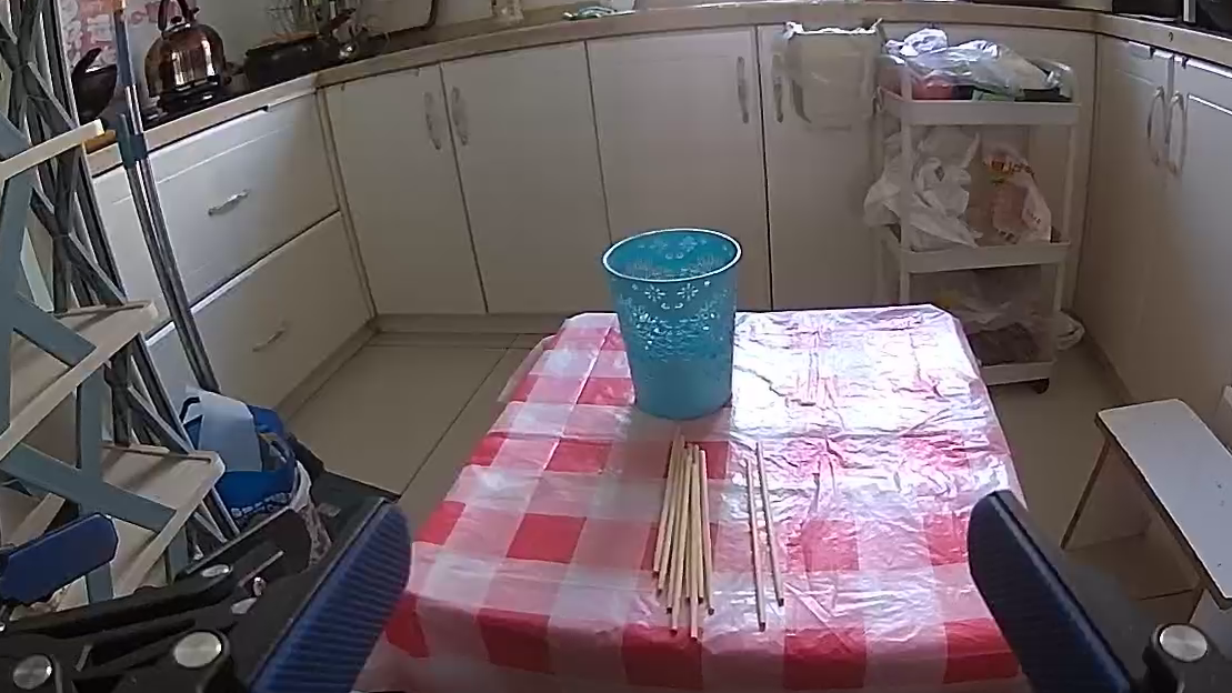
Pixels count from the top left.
Is the blue basket at <674, 289> too wide to go between the gripper's fingers at their full opening of 0.3 meters? Reply YES or NO.
Answer:
NO
Toward the white cart: does the blue basket at <674, 289> go closer to the camera or farther from the camera?
Answer:
farther
Taking the white cart as the reference point, is the red-and-white checked cloth at <532, 610> to the right or to the left in the picture?
Answer:
left
